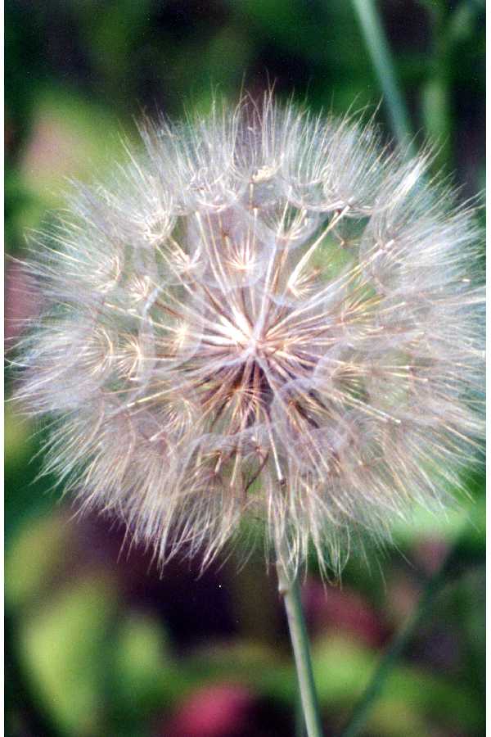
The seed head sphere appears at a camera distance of 9.0 in.
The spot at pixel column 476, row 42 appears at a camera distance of 10.0 in.
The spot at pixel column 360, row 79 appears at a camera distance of 10.0 in.
